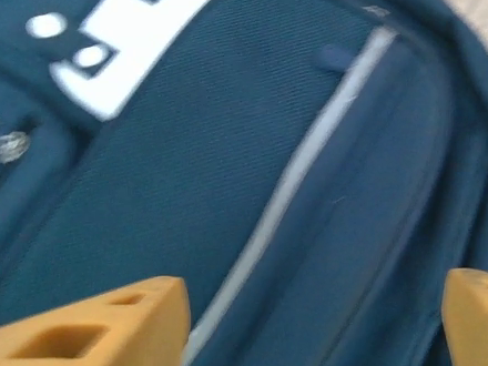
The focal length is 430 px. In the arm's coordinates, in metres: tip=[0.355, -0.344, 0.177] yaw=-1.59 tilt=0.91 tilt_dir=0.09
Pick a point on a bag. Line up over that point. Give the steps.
Bag: pixel (215, 94)
Spot straight below the gripper: (343, 315)
Error right in the image ≈ -0.064 m
Error up in the image ≈ 0.107 m
Image right, in the arm's axes = (cos(yaw), sin(yaw)) = (cos(-1.59), sin(-1.59)) = (-0.019, -1.000)
Image up, in the arm's axes = (-sin(yaw), cos(yaw)) = (1.000, -0.019)
Move = error right × image right + error up × image up = -0.064 × (-0.019, -1.000) + 0.107 × (1.000, -0.019) = (0.108, 0.062) m
Goal = tip + move = (0.355, -0.344) + (0.108, 0.062) = (0.463, -0.282) m
Distance to move = √(0.108² + 0.062²) = 0.125 m
Lined up before the move (within 0.02 m)? 0.125 ≥ 0.02, so no
